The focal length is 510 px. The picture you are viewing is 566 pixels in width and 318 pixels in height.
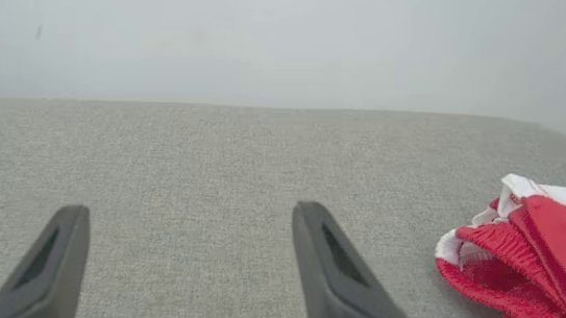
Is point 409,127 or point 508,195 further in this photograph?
point 409,127

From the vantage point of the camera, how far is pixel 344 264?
96mm

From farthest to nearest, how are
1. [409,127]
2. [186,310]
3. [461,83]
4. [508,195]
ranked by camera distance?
[461,83] > [409,127] > [508,195] > [186,310]

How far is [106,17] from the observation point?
53.7 centimetres

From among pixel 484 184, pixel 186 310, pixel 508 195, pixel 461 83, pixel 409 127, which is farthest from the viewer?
pixel 461 83

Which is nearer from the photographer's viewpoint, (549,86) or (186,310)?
(186,310)

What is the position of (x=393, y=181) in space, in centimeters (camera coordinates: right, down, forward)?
(6.9, 1.5, 33.5)

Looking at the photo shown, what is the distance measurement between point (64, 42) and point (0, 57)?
0.079m

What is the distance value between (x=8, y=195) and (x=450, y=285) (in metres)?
0.240

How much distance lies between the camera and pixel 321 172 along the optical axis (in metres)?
0.334

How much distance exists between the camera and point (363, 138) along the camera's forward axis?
387mm

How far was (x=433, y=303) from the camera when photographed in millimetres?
247

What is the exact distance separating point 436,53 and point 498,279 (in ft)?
1.268

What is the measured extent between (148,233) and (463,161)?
231 mm

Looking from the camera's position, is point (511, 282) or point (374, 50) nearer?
point (511, 282)

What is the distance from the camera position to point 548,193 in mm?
255

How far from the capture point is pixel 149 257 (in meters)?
0.245

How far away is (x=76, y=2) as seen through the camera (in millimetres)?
527

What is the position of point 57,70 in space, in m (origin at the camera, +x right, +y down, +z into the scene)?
(-0.256, -0.103, 0.560)

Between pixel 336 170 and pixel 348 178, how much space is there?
0.038 ft

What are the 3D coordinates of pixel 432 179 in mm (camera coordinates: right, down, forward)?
(95, 14, 344)

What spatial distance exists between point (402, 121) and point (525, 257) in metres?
0.207

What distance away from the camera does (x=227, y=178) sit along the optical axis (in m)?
0.313
